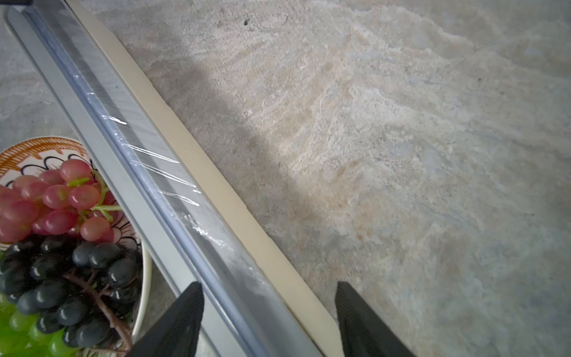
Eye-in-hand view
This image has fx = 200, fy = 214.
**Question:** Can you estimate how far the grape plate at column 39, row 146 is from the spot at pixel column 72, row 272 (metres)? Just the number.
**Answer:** 0.11

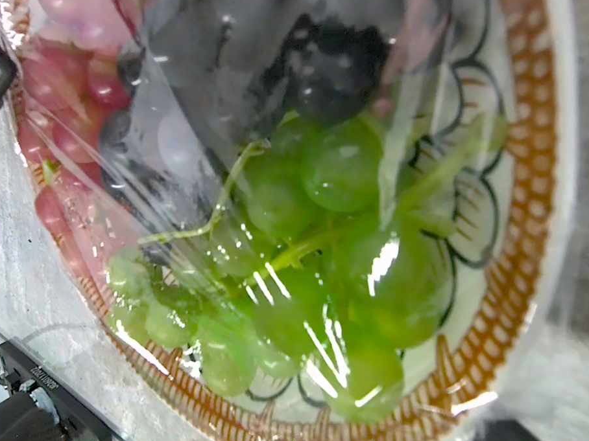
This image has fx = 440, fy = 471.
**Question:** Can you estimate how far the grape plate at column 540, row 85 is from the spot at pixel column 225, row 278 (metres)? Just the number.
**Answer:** 0.08

